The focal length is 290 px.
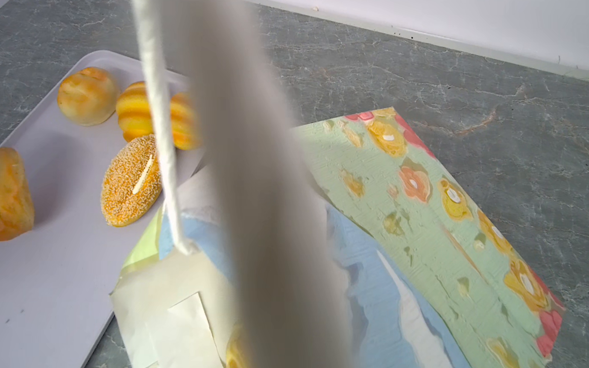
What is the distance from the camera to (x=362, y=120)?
0.190 m

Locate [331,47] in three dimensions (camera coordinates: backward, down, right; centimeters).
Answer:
(-45.6, -21.4, 6.1)

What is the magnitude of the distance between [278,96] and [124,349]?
1.107 ft

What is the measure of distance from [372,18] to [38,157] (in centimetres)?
54.9

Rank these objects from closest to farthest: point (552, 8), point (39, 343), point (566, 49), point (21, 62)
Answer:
point (39, 343) < point (552, 8) < point (566, 49) < point (21, 62)

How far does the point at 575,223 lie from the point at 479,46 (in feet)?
0.909

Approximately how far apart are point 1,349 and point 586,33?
2.697ft

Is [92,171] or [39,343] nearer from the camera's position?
[39,343]

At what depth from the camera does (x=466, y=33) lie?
0.449 meters

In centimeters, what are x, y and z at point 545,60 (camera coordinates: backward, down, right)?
(-43.7, -18.8, 40.7)

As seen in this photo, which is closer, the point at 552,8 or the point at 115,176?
the point at 115,176

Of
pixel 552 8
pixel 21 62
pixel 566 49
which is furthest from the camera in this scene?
pixel 21 62

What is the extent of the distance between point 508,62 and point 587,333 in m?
0.346

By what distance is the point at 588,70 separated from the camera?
0.434 m

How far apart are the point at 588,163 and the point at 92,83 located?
26.40 inches

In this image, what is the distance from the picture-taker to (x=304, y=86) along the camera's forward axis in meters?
0.431

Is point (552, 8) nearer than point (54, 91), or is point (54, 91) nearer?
point (552, 8)

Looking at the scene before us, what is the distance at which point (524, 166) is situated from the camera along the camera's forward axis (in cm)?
36.8

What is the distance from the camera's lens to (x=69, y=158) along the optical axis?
0.402m

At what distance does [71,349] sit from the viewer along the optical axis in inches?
12.69

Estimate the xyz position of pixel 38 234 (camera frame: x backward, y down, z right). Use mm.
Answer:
(-367, 55, -310)

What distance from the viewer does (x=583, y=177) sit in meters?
0.360

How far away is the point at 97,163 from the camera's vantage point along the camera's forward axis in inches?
15.65
